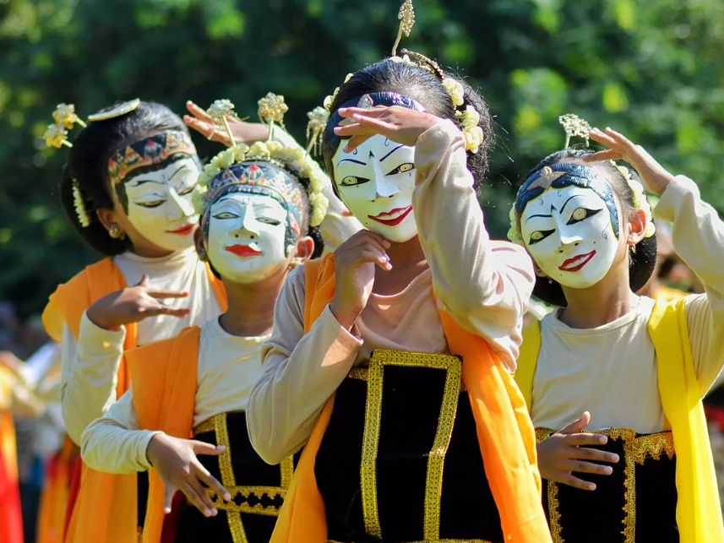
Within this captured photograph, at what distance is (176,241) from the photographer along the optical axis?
9519 mm

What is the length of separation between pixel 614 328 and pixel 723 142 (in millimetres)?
16050

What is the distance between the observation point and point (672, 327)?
25.5 feet

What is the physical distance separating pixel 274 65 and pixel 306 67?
0.40m

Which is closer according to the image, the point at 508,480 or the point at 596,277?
the point at 508,480

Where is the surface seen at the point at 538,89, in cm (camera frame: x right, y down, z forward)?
(125, -129, 1967)

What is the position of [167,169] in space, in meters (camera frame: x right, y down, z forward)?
(-0.67, -0.35, 9.56)

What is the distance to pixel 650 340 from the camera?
780 cm

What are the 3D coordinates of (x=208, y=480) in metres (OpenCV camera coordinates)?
(-0.41, 0.56, 7.44)

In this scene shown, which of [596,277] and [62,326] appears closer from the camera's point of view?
[596,277]

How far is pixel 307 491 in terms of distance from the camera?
6.25 meters

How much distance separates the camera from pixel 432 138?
592 centimetres

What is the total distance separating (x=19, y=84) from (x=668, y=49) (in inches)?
216

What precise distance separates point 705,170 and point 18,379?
575 centimetres

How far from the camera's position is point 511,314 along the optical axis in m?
6.12

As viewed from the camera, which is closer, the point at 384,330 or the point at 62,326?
the point at 384,330

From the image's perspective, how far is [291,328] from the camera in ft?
21.6

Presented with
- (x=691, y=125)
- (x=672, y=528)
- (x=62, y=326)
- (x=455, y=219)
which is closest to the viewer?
(x=455, y=219)

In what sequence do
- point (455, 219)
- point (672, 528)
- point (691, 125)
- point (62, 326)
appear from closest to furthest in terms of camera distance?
1. point (455, 219)
2. point (672, 528)
3. point (62, 326)
4. point (691, 125)

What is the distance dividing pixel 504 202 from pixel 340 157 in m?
13.4

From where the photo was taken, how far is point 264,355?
661cm

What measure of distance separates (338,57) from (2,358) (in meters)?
3.86

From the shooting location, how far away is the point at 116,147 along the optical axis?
9739mm
